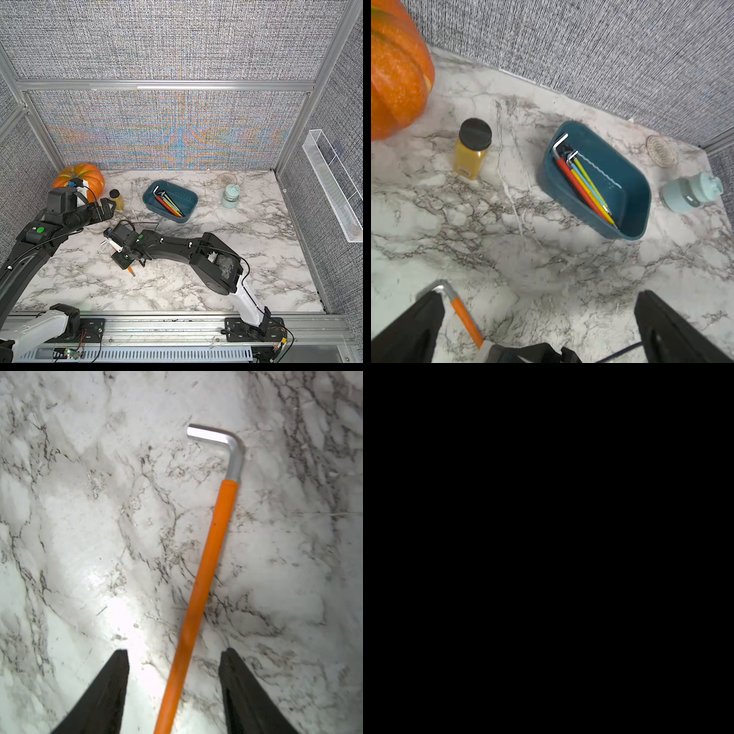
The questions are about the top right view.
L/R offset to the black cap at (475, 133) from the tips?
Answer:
3.1in left
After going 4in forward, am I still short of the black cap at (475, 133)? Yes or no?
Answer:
Yes
